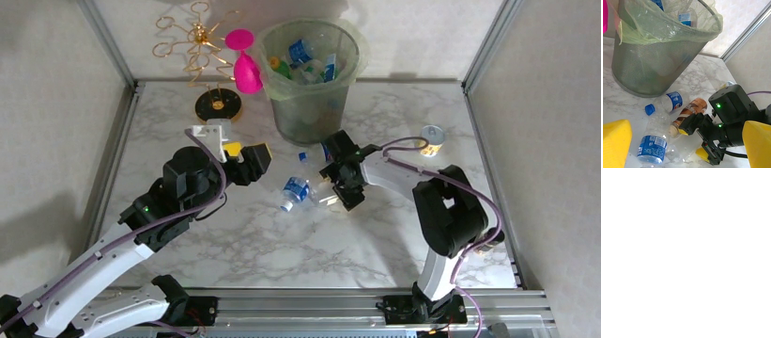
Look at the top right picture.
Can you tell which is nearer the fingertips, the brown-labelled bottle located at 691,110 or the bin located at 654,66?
The bin
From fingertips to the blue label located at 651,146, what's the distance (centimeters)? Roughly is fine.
Approximately 26 cm
